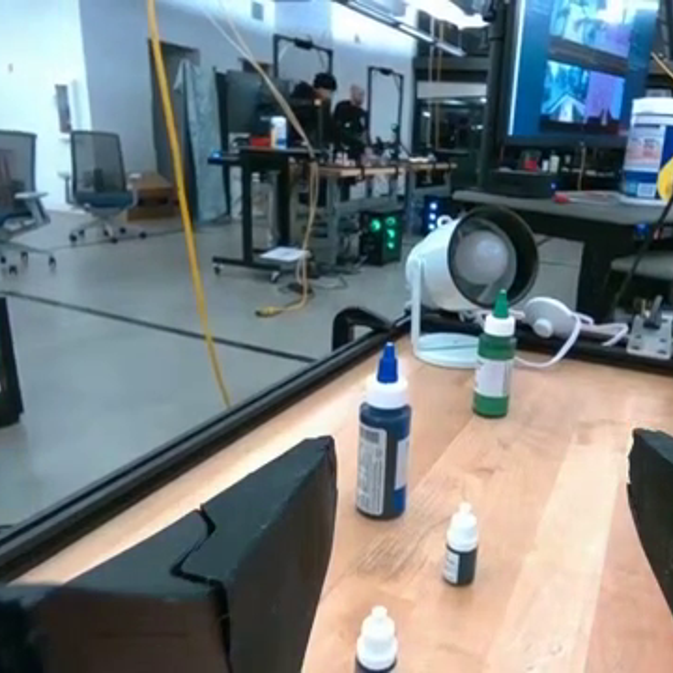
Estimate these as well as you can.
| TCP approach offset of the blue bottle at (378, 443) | 24.2 cm |
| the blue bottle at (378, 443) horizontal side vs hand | left |
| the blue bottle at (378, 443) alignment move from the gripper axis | left: 3.9 cm and down: 13.6 cm |
